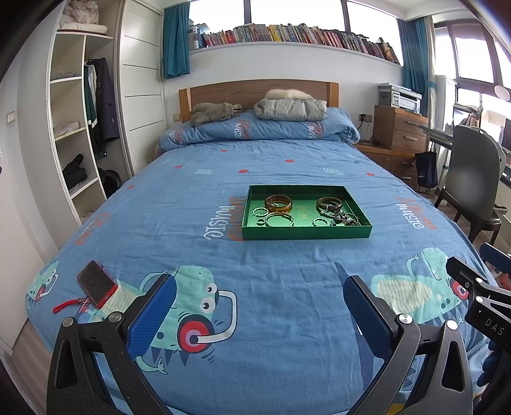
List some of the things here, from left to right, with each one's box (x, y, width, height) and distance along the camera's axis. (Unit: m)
1. black bag: [98, 168, 24, 30]; 1.234 m
2. gray folded blanket: [190, 102, 52, 25]; 1.311 m
3. green tray: [242, 185, 130, 55]; 0.577 m
4. gray folded blanket: [254, 99, 72, 22]; 1.267 m
5. gold bracelet: [264, 195, 28, 18]; 0.548 m
6. wooden drawer cabinet: [355, 144, 62, 46]; 1.525 m
7. wooden drawer cabinet: [373, 105, 55, 49]; 1.357 m
8. white printer: [378, 83, 44, 31]; 1.280 m

